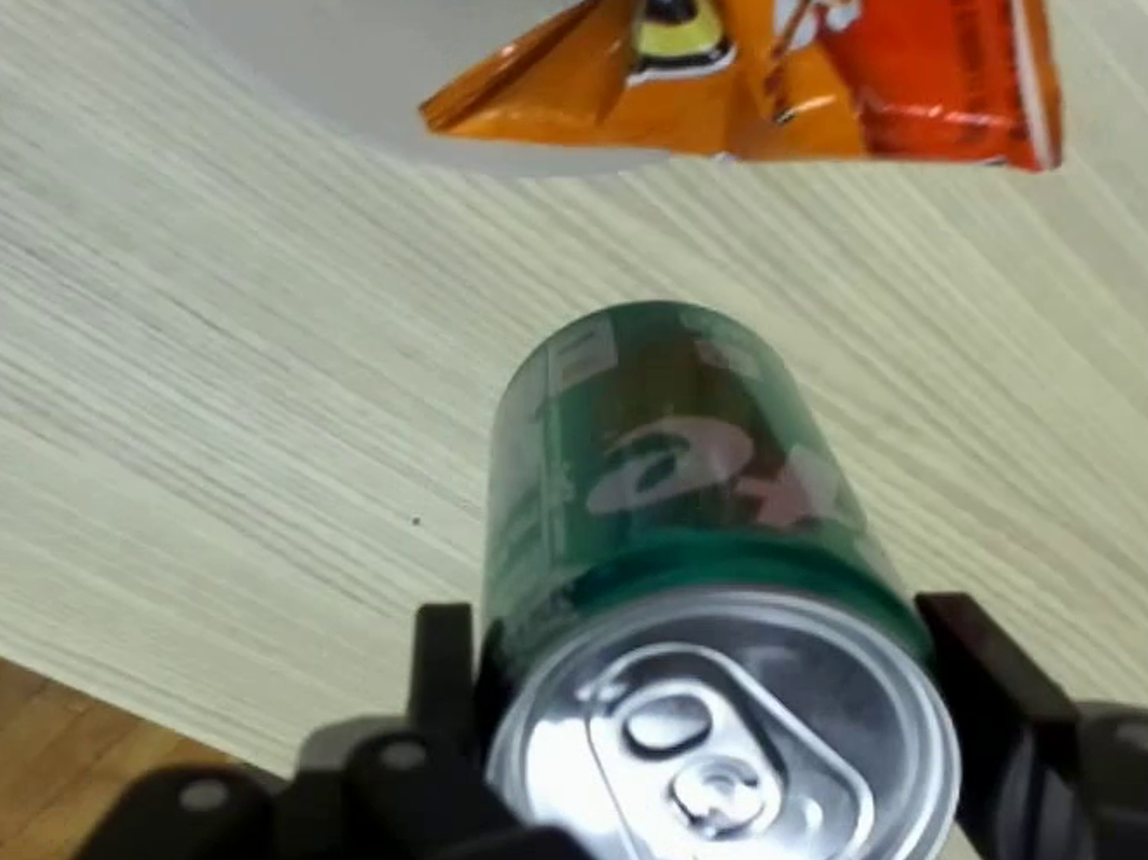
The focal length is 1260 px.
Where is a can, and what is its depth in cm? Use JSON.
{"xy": [724, 741], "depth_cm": 14.3}
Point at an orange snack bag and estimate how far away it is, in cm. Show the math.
Location: (786, 40)
Opposite edges: (535, 29), (1049, 49)
Apparent size = sqrt((1049 - 535)^2 + (49 - 29)^2) = 514 px
Real size: about 9.6 cm
Depth = focal length * real size / apparent size = 1260 * 9.6 / 514 = 23.5 cm
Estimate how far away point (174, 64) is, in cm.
33.5
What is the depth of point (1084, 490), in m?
0.457
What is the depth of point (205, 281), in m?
0.374
